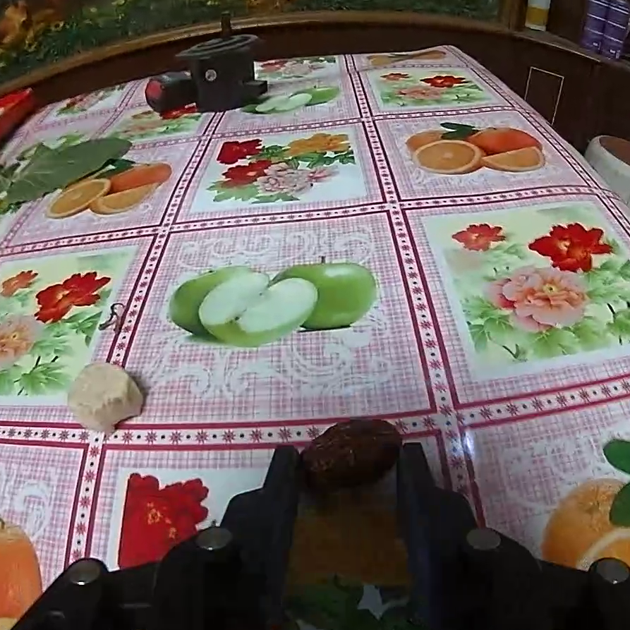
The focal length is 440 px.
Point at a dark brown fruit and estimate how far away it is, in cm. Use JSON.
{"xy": [350, 453], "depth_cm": 11.2}
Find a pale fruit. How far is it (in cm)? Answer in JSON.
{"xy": [107, 394], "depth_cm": 12.5}
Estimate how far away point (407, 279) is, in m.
0.166
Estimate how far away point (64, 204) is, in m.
0.219
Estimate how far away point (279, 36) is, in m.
0.797
